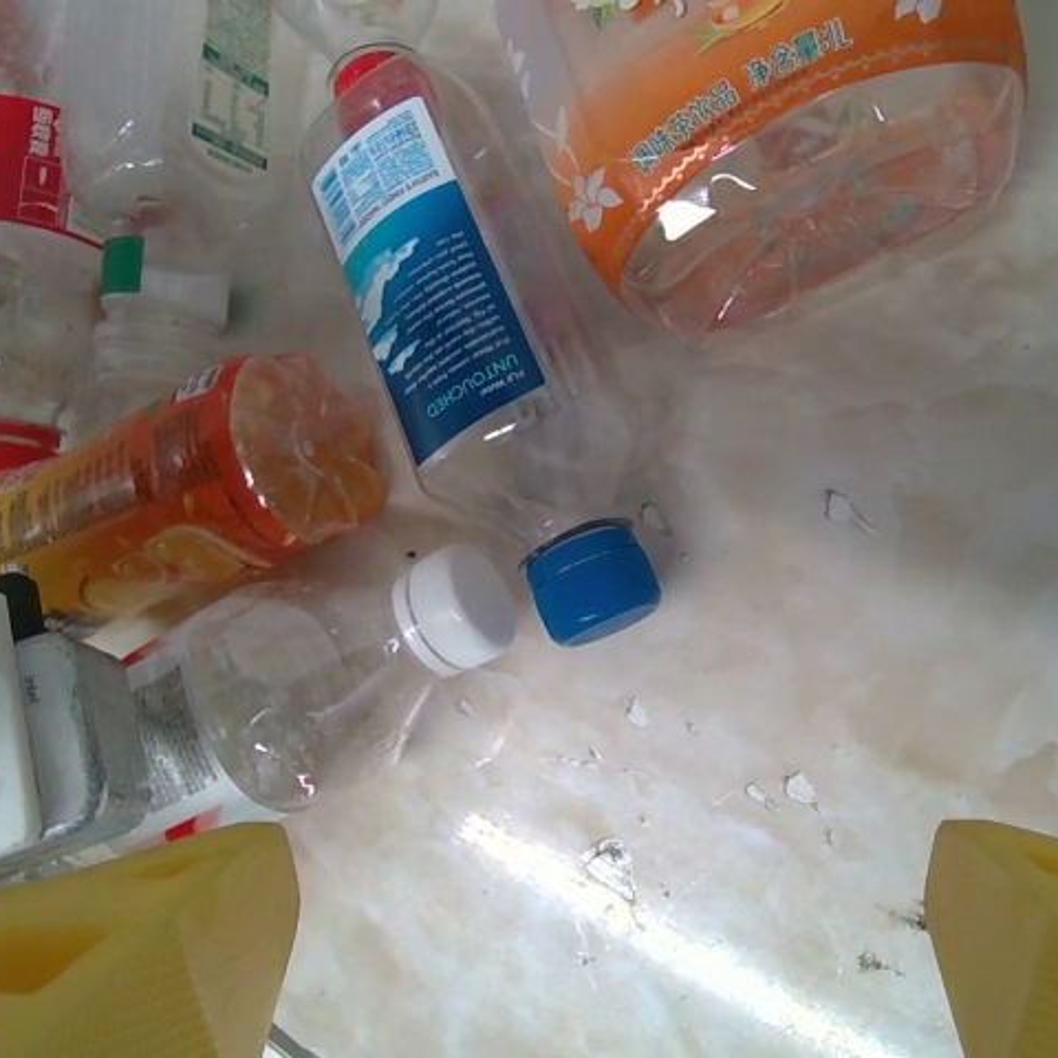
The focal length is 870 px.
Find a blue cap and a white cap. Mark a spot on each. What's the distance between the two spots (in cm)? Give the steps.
Blue cap: pixel (594, 583), depth ≈ 20.8 cm
White cap: pixel (457, 611), depth ≈ 21.9 cm
Difference across the image ≈ 3.5 cm
Depth difference = 21.9 - 20.8 = 1.1 cm
Distance = √(difference across the image² + depth difference²) = √(3.5² + 1.1²) = 3.7 cm
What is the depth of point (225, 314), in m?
0.306
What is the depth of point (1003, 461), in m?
0.211
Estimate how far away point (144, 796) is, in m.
0.217
